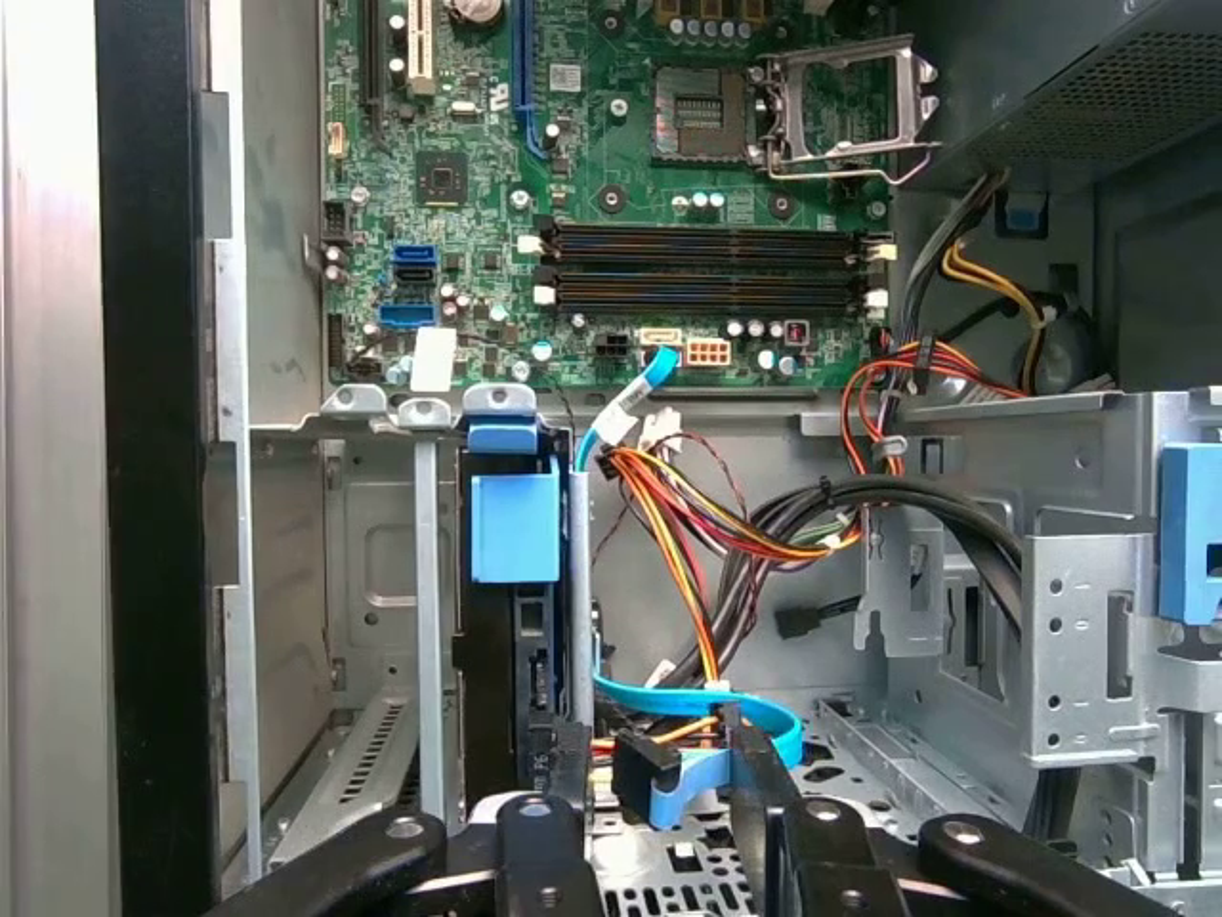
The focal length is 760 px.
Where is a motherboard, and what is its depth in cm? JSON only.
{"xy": [545, 191], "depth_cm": 32.5}
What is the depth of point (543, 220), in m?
0.30
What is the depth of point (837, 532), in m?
0.31
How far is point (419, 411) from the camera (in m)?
0.18
